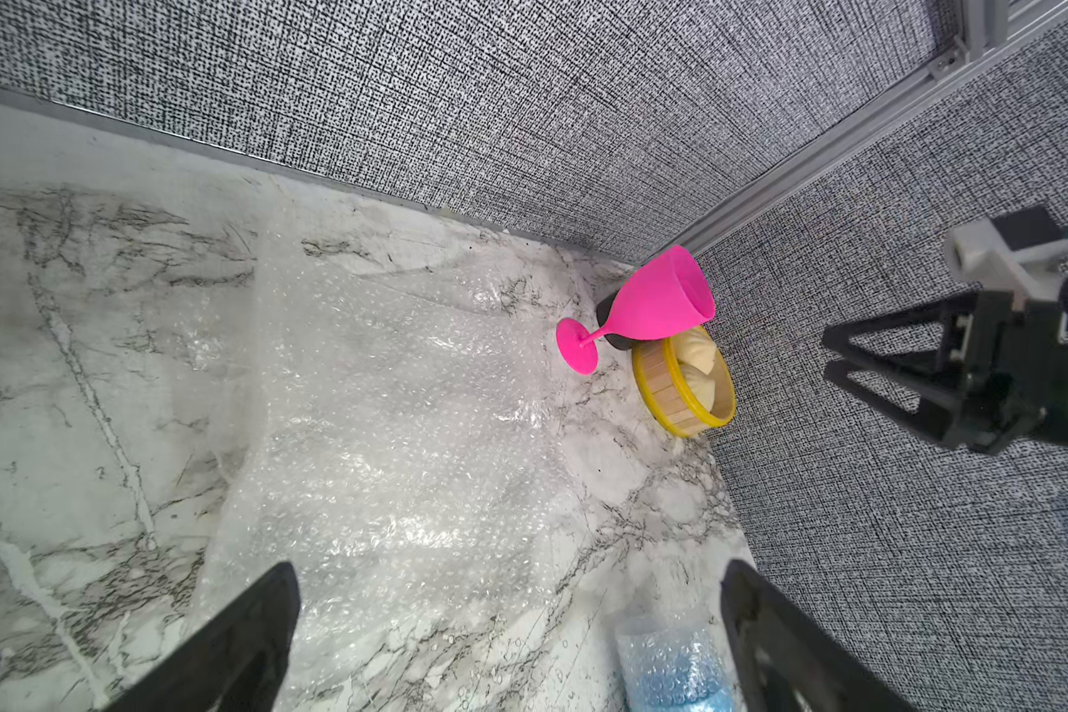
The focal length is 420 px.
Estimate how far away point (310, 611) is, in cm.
26.6
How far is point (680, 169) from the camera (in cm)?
59.6
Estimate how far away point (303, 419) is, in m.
0.308
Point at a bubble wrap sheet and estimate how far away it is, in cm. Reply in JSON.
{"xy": [401, 480], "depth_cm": 33.6}
